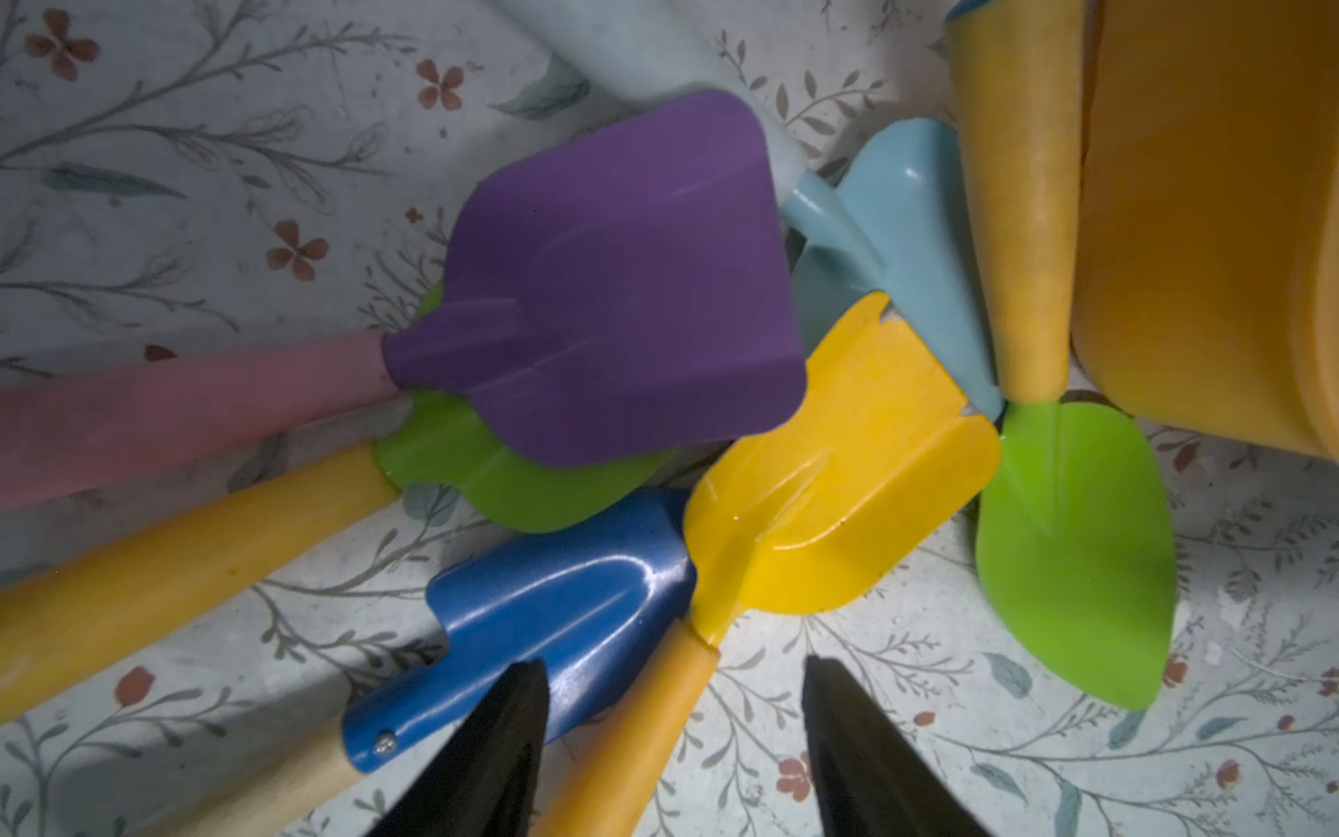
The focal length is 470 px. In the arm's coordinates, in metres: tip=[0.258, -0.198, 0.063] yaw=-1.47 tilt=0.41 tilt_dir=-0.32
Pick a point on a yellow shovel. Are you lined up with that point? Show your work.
Yellow shovel: at (816, 503)
Going straight down, the gripper lands at: (642, 587)
Offset right in the image: about 0.049 m
Offset up in the image: about 0.023 m
Image right, in the arm's axes = (cos(yaw), sin(yaw)) = (cos(-1.47), sin(-1.47)) = (0.101, -0.995)
Image up, in the arm's axes = (-sin(yaw), cos(yaw)) = (0.995, 0.101)
Move = offset right * image right + offset up * image up = 0.049 * (0.101, -0.995) + 0.023 * (0.995, 0.101) = (0.028, -0.046) m
Target = tip + move = (0.258, -0.198) + (0.028, -0.046) = (0.286, -0.244) m
Distance to move = sqrt(0.028^2 + (-0.046)^2) = 0.054 m
Lined up (within 0.02 m)? 0.054 >= 0.02, so no
